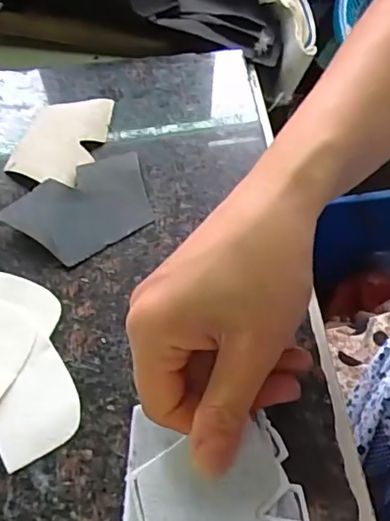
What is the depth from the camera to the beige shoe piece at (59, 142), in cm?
39.2
